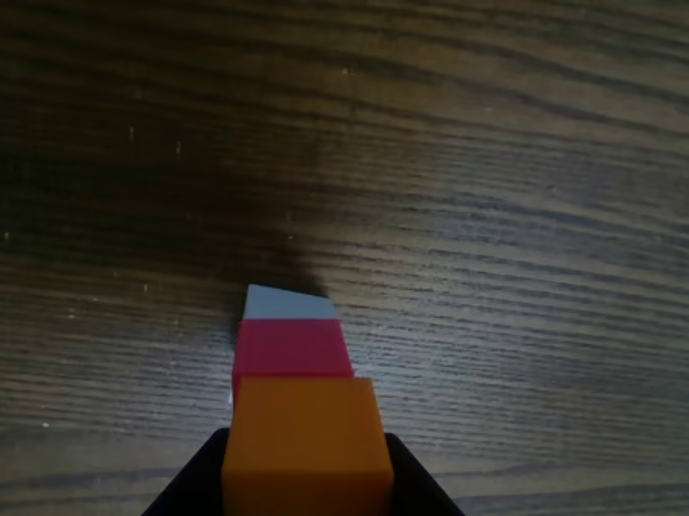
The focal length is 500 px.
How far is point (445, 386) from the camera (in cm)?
16.6
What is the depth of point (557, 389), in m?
0.169
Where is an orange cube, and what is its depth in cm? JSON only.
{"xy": [307, 478], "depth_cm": 7.5}
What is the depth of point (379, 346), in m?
0.160
